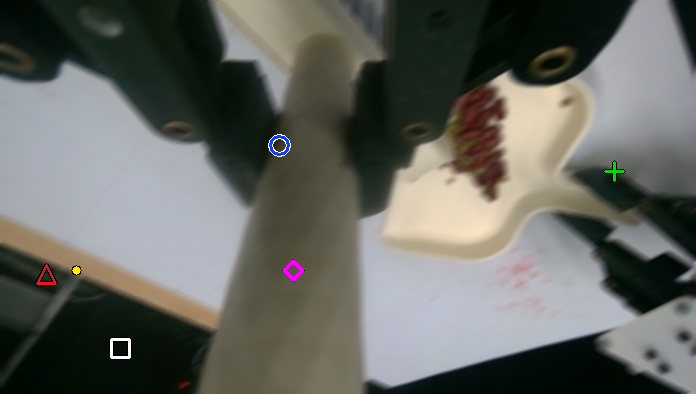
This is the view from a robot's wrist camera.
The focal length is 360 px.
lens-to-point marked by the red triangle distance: 63 inches
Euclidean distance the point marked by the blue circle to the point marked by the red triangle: 81 inches
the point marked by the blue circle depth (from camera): 3 inches
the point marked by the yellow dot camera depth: 17 inches
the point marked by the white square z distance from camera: 60 inches
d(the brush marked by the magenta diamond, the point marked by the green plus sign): 11 inches
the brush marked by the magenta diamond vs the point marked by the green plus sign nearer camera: The brush marked by the magenta diamond
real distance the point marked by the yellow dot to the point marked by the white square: 55 inches
